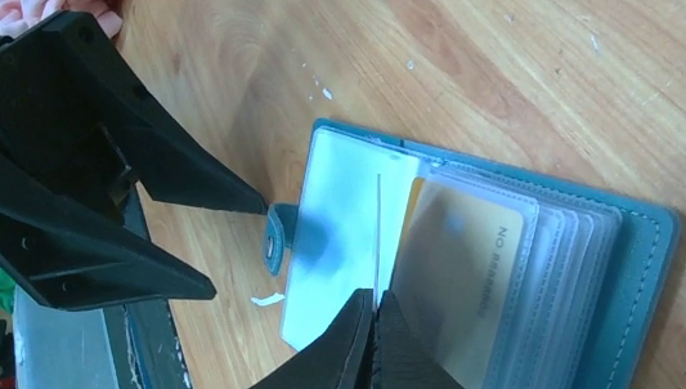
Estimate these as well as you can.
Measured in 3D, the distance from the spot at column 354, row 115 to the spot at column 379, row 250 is 6 cm.
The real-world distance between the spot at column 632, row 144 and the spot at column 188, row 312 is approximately 30 cm.
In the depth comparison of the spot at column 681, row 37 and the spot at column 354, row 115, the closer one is the spot at column 681, row 37.
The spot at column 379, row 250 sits 20 cm from the camera.
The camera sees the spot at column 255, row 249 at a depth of 30 cm.
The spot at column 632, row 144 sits 14 cm from the camera.
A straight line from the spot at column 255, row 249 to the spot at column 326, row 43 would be 11 cm long.
